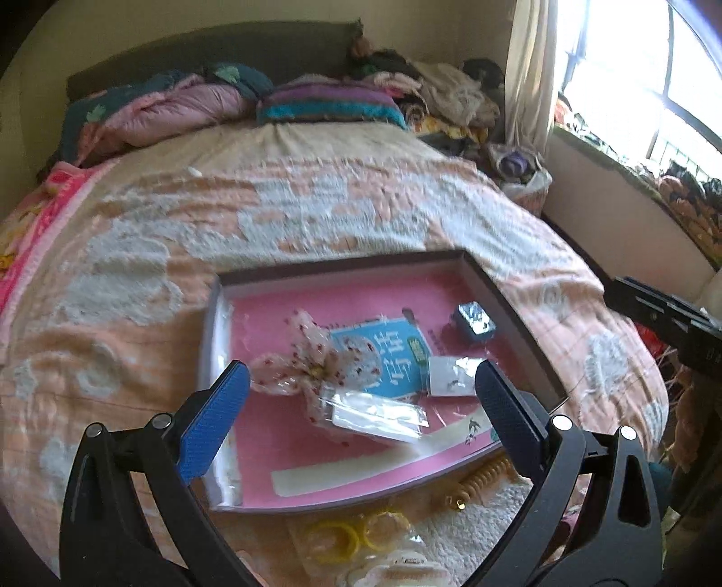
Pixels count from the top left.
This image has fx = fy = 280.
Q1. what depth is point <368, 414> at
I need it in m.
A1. ~0.191 metres

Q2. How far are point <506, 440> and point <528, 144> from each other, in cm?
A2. ~188.3 centimetres

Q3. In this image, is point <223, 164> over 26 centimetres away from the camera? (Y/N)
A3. Y

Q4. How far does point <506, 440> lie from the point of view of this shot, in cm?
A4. ~7.5 centimetres

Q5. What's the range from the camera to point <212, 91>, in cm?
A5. ~79.8 centimetres

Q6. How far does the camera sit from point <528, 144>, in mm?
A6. ~1348 millimetres

